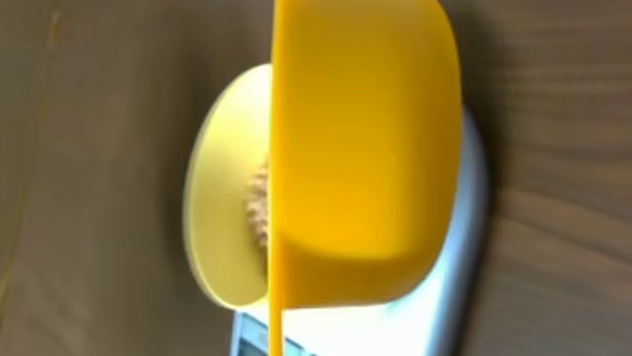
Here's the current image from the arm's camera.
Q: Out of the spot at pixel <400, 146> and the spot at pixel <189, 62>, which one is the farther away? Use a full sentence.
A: Looking at the spot at pixel <400, 146> and the spot at pixel <189, 62>, the one further back is the spot at pixel <189, 62>.
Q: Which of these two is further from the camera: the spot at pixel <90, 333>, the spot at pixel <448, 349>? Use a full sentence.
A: Depth comparison of the spot at pixel <90, 333> and the spot at pixel <448, 349>: the farther is the spot at pixel <90, 333>.
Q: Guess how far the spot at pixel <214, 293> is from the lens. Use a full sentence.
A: In camera coordinates, the spot at pixel <214, 293> has a depth of 0.295 m.
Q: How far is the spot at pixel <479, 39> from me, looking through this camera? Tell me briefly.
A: The spot at pixel <479, 39> sits 0.307 m from the camera.
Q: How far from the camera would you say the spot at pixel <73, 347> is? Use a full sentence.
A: Measured from the camera, the spot at pixel <73, 347> is 0.659 m away.
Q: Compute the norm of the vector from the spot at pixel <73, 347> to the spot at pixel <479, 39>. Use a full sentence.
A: As the crow flies, the spot at pixel <73, 347> to the spot at pixel <479, 39> is 0.572 m.
